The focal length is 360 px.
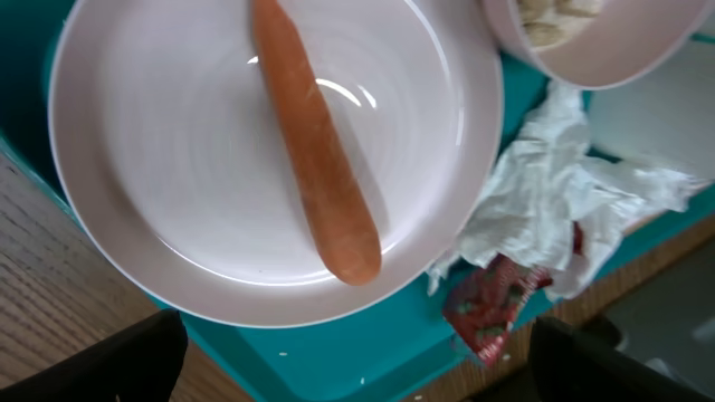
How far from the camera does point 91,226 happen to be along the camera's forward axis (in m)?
0.139

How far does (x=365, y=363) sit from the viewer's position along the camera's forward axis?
10.35 inches

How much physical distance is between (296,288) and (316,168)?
0.263 ft

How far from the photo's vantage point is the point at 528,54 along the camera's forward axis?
0.453 feet

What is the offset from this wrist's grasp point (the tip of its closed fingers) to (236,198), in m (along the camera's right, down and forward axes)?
(-0.057, -0.035, 0.078)

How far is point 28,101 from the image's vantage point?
0.127 metres

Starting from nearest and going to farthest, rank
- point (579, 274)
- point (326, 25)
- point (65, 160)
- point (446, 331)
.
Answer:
point (65, 160) < point (326, 25) < point (579, 274) < point (446, 331)

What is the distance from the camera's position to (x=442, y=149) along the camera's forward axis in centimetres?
19.4

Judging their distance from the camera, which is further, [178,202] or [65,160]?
[178,202]

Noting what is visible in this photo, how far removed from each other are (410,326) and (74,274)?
0.661 ft

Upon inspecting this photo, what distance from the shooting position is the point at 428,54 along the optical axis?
168mm

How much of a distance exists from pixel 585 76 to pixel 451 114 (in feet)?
0.200

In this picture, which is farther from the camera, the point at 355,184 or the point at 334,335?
the point at 334,335

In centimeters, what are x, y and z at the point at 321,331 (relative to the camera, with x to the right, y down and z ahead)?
(-2.4, 8.3, 23.2)

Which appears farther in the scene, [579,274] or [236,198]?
[579,274]

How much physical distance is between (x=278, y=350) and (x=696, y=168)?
0.832ft

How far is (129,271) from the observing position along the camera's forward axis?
149mm

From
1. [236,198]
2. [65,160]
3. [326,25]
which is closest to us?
[65,160]

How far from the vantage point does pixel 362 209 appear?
0.175 metres

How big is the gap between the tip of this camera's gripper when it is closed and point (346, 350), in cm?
16.8

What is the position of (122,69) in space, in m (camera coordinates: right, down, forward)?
(-0.089, -0.050, 0.135)

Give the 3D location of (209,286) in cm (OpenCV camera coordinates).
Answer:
(-7.5, 4.2, 18.1)

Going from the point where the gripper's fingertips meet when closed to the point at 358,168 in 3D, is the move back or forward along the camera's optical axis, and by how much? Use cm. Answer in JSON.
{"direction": "forward", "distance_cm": 9.2}

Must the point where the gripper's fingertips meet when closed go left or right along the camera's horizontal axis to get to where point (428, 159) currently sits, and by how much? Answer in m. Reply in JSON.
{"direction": "right", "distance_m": 0.038}

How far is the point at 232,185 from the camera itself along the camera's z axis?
0.556 feet

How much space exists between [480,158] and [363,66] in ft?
0.253

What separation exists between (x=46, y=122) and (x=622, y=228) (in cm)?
30.4
